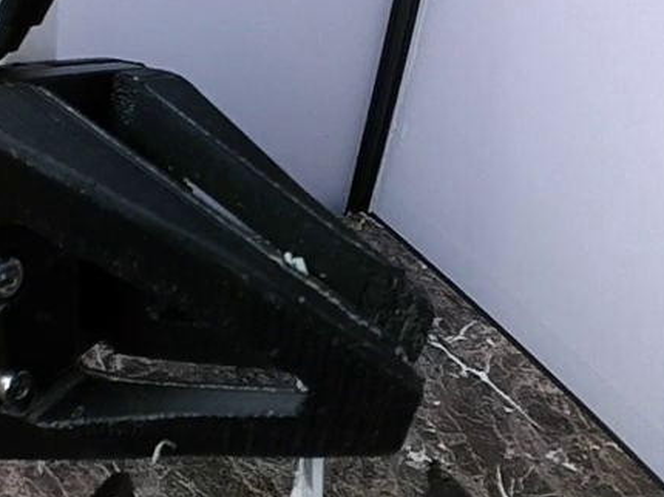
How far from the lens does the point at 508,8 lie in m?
0.622

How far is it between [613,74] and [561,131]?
0.103 meters

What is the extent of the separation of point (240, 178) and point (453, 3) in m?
0.714

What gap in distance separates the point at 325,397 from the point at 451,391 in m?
0.575

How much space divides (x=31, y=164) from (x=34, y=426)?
0.155ft

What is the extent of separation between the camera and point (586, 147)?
1.933ft

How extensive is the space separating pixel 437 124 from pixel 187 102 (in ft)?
2.356

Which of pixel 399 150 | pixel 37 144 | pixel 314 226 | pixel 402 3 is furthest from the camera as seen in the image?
pixel 399 150

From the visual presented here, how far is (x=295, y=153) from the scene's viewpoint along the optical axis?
80.1cm

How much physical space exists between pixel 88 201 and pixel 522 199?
0.685 metres

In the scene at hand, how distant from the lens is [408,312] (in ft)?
0.299

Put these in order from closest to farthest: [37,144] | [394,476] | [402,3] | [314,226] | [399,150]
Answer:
[37,144] → [314,226] → [394,476] → [402,3] → [399,150]

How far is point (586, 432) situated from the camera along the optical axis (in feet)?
1.945

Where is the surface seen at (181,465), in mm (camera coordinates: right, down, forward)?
(-140, 209, 463)

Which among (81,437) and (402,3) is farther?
(402,3)

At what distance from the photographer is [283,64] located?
69.2 centimetres

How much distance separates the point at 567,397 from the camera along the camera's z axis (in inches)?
25.15

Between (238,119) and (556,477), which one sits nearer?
(556,477)

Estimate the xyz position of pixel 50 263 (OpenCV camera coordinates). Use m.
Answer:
(-0.045, 0.003, 0.077)

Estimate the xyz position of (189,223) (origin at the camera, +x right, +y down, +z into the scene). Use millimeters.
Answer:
(-19, -3, 69)

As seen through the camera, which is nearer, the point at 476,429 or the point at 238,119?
the point at 476,429

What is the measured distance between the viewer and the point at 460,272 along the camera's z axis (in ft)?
2.609

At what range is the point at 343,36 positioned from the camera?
728 mm
